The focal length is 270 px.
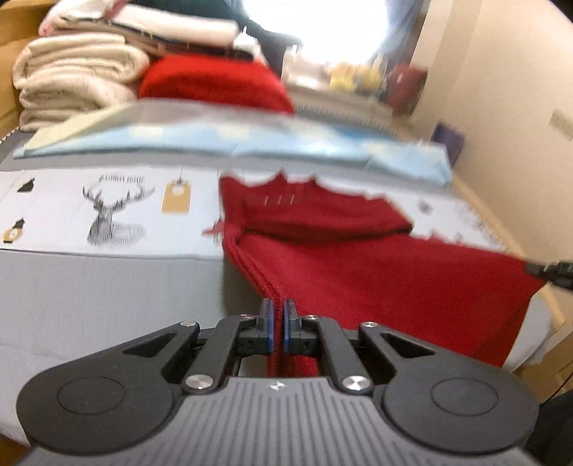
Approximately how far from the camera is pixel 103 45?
1.934 ft

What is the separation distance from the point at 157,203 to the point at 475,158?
66.24 inches

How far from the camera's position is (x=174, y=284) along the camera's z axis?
0.406 m

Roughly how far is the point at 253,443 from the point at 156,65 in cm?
105.1

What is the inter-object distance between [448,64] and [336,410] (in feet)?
6.481

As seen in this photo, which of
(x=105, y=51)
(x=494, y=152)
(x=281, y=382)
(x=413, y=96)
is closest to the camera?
(x=281, y=382)

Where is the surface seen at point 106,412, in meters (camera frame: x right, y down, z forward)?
(-0.039, 0.039, 0.041)

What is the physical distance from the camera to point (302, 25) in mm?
1694

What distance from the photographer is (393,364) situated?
6.7 cm

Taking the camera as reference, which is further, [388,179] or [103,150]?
[388,179]

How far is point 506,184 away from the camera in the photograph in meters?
1.062

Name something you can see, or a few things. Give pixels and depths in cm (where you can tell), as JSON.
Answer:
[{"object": "dark red knit sweater", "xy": [358, 258]}, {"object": "light blue sheet", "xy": [214, 140], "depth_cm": 79.0}, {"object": "printed white band", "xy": [107, 208]}, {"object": "red blanket", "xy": [211, 82], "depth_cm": 75.2}, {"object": "grey bedspread", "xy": [89, 286], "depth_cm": 35.0}]

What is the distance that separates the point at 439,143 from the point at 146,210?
5.279 feet

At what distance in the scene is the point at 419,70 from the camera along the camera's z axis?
49.17 inches

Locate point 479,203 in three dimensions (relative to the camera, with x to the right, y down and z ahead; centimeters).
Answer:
(89.5, -16.2, 94.5)

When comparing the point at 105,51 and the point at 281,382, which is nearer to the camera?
the point at 281,382

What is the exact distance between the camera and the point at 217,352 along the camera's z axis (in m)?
0.075

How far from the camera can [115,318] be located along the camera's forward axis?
1.081 feet
